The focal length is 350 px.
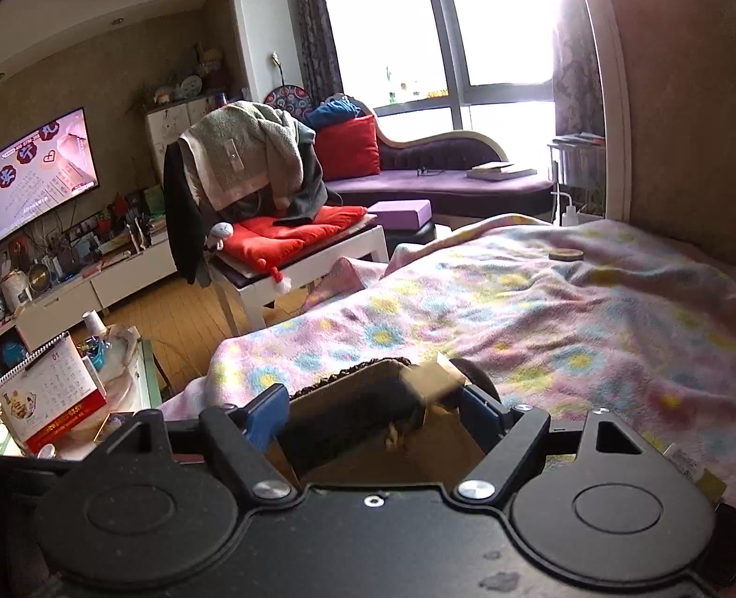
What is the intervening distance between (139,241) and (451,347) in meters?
2.281

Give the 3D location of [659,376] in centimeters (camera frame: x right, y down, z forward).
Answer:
(32.7, 8.6, 28.5)

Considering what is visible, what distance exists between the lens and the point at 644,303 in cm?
40.4

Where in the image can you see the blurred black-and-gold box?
[368,402]

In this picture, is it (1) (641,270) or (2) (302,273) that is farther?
(2) (302,273)

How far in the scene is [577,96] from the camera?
1.023 meters

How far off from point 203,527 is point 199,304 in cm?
187.2

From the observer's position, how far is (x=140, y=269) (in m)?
1.969

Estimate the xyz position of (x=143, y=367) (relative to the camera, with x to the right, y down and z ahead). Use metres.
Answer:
(-0.615, 0.184, 0.801)

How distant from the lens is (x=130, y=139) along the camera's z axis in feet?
6.553

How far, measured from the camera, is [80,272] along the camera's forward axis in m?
1.806

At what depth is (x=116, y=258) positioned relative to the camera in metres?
1.884

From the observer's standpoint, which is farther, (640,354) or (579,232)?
(579,232)

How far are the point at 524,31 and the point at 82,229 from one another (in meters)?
3.209

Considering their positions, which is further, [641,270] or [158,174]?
[158,174]

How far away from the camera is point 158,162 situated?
1.996 metres

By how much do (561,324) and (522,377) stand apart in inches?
4.70

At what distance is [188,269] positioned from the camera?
3.325 ft
